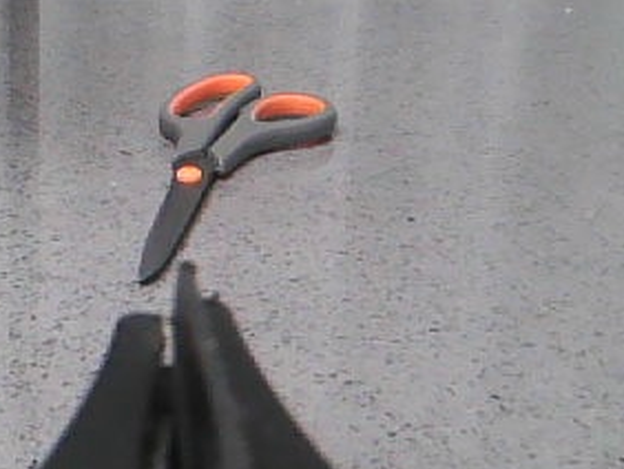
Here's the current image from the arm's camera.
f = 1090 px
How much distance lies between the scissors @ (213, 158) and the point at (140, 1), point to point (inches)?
~11.4 inches

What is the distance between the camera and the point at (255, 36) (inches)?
~25.6 inches

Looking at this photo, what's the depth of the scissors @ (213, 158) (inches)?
~17.8 inches

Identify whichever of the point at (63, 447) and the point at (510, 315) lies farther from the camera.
the point at (510, 315)

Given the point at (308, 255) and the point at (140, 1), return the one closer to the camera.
the point at (308, 255)

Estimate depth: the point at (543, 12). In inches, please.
~29.7 inches

